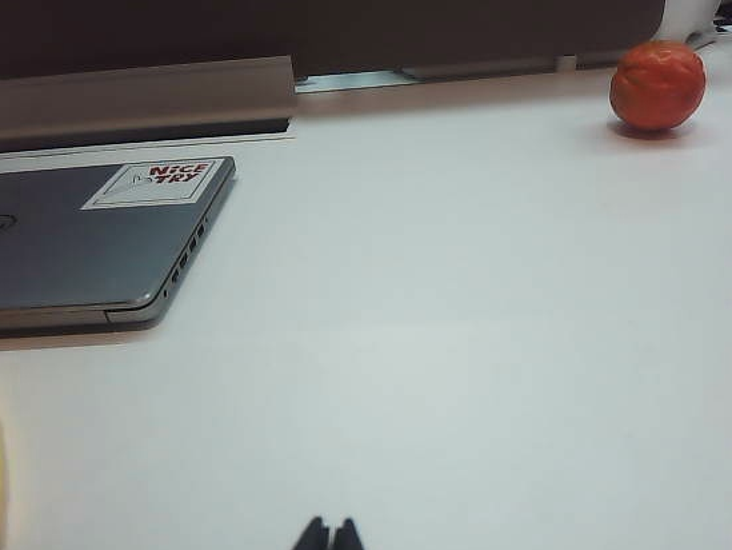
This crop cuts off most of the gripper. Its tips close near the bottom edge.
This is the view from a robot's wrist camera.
Question: How far is the laptop in front of your fingers, counting only the gripper's forward direction in inches? A rough figure will do.
Answer: About 12 in.

Question: Is the laptop rightward of where the gripper currently is? Write 1 for yes and 0 for no.
Answer: 0

